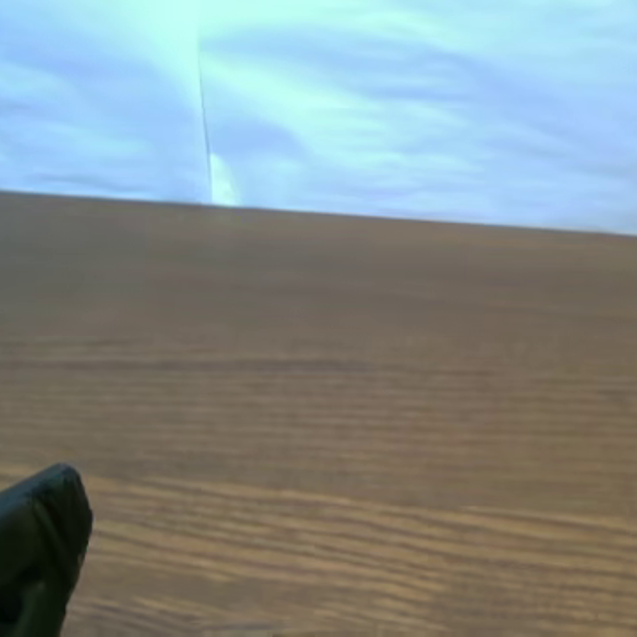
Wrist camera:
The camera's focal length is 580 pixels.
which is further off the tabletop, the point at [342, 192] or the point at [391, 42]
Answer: point at [391, 42]
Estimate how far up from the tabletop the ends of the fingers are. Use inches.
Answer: 6.7
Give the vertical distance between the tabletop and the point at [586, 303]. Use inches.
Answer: 0.0
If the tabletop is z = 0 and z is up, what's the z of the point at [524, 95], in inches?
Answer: 5.4
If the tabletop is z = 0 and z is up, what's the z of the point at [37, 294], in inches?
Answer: 0.0
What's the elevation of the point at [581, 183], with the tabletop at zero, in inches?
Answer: 2.1
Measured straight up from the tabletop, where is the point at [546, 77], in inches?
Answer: 6.1
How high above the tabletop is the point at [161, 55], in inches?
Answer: 6.1
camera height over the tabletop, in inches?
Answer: 9.9
